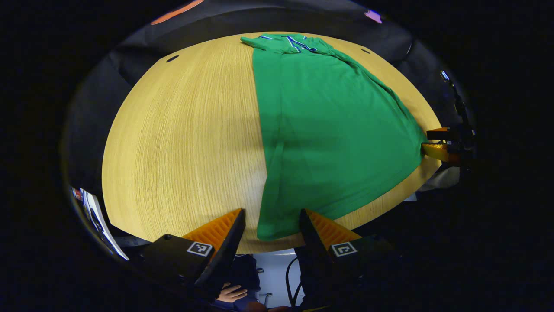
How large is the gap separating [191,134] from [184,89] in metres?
0.13

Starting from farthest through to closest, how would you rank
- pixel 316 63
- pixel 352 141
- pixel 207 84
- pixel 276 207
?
pixel 316 63
pixel 207 84
pixel 352 141
pixel 276 207

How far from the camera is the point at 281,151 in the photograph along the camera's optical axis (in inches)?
5.80

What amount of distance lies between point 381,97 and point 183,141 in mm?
346

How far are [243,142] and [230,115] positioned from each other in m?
0.05

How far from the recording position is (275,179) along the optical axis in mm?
139

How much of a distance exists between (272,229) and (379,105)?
0.27 meters

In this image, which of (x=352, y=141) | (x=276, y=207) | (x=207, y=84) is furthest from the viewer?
(x=207, y=84)

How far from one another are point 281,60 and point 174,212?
0.33 meters

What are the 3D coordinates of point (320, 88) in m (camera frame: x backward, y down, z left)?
(-0.182, -0.123, -0.070)

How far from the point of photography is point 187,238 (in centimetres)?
7.3

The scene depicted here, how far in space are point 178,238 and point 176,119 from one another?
0.599 ft

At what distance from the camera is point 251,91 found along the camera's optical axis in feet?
0.59

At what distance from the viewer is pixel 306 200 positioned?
5.33 inches

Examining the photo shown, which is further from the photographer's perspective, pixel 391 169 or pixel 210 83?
pixel 210 83

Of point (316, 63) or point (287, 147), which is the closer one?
point (287, 147)

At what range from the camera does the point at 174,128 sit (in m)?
0.16

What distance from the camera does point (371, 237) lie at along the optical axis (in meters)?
0.06

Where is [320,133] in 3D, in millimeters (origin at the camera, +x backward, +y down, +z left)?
(-156, -34, -53)

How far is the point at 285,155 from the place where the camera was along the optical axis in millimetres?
146

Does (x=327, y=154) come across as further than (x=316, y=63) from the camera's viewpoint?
No

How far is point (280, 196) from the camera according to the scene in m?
0.14

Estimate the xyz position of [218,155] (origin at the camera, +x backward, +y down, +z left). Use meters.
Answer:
(-0.146, -0.003, 0.064)
